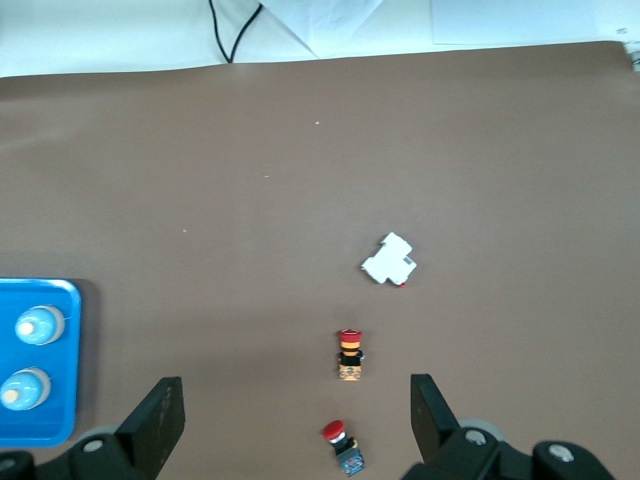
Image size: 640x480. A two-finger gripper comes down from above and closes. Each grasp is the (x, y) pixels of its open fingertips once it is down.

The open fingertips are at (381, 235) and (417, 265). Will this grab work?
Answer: Yes

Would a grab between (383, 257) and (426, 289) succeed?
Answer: No

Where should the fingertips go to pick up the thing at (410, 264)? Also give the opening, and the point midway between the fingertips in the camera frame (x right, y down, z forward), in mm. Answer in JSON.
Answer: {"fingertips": [[380, 234], [397, 285]], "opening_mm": 90, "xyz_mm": [111, 31, 650]}

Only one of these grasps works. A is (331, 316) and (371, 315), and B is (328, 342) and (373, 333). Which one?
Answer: B

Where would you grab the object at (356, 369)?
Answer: [[333, 353], [368, 355]]

